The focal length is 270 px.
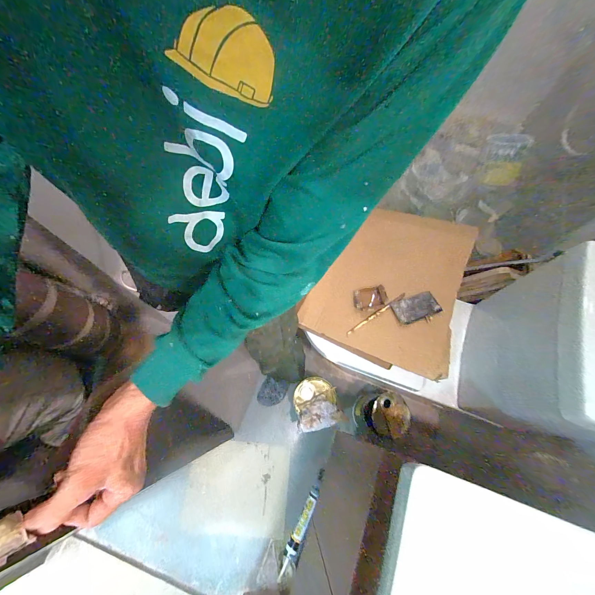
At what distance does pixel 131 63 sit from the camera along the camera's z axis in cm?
25.9

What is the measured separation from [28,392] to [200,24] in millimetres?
360

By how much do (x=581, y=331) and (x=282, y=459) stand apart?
1.013 metres

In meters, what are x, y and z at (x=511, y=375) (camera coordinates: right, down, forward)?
(0.556, 0.202, 0.720)

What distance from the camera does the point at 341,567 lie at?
879 millimetres

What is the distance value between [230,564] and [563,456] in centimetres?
110.0

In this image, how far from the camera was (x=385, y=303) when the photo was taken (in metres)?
0.769

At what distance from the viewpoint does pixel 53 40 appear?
237mm

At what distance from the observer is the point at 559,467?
663 millimetres

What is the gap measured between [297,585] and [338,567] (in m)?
0.159

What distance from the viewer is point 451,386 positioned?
2.747 feet

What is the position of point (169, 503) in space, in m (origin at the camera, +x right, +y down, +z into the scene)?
(-0.501, 0.803, 1.043)

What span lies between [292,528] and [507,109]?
130.1cm

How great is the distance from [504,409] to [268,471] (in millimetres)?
853

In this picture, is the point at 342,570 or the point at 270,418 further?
the point at 270,418

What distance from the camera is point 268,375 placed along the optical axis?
118.6 cm

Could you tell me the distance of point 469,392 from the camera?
3.025 feet

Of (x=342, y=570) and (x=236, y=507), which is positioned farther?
(x=236, y=507)

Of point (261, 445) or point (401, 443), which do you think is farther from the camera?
point (261, 445)

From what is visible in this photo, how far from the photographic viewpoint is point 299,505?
1.014 m

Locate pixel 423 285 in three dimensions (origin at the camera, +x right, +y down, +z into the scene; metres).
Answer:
(0.354, -0.036, 0.782)
